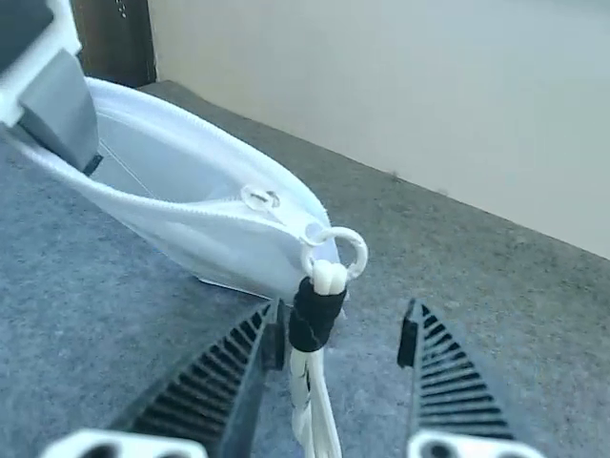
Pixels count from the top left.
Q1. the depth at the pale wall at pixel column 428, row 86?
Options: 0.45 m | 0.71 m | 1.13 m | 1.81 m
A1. 0.45 m

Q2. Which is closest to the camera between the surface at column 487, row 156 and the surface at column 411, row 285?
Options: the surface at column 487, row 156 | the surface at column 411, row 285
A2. the surface at column 411, row 285

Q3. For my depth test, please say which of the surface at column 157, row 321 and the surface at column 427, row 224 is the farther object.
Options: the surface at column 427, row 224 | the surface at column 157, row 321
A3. the surface at column 427, row 224

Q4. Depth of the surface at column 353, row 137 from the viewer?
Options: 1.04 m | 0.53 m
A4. 0.53 m

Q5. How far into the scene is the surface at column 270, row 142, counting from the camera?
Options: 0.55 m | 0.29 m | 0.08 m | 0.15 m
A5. 0.55 m

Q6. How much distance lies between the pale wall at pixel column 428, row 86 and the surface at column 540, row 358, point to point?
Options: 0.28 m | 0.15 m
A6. 0.28 m

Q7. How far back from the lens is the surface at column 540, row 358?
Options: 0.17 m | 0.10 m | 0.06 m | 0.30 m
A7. 0.30 m

